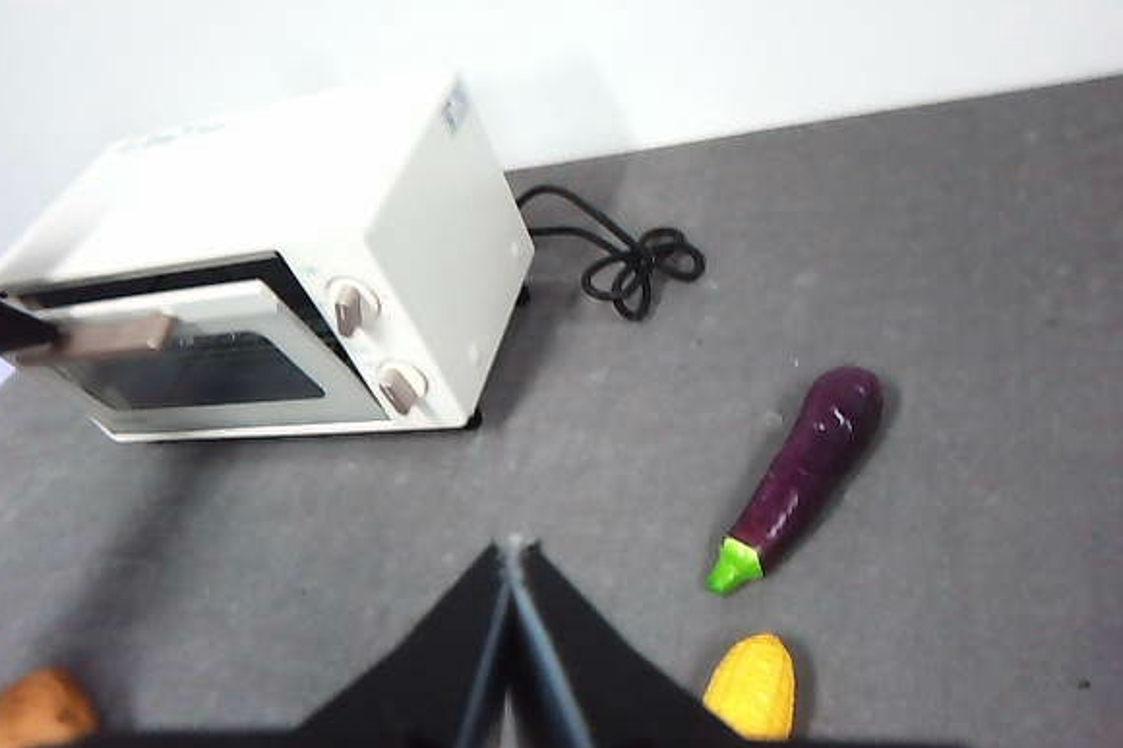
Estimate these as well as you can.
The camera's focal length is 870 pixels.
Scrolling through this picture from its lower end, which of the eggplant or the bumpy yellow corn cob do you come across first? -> the bumpy yellow corn cob
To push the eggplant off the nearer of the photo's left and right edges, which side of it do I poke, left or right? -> left
